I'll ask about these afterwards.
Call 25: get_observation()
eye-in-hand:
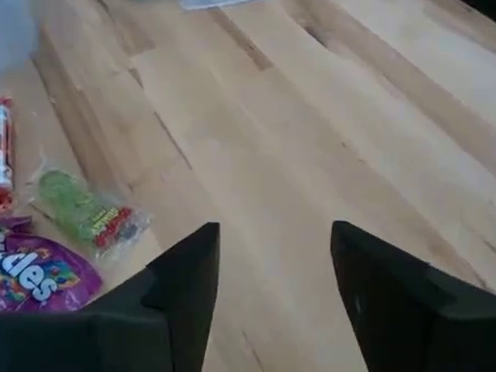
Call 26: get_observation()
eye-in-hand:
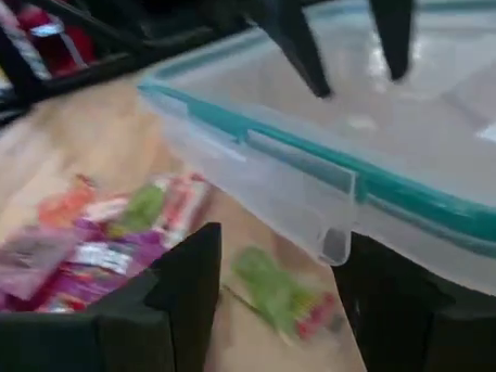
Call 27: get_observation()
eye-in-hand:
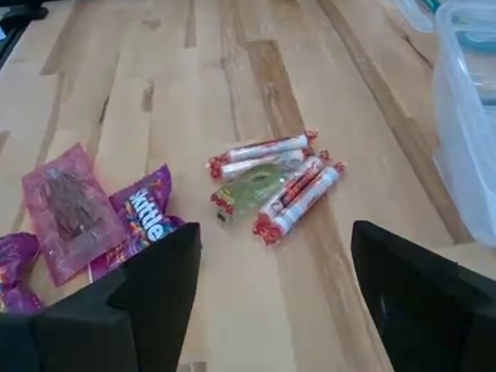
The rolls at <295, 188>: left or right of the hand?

right

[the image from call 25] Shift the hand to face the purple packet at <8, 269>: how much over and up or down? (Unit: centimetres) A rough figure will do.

left: 12, down: 4

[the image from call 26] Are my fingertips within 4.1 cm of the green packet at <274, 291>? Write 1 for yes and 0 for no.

0

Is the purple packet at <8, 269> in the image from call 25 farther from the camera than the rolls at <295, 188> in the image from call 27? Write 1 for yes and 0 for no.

0

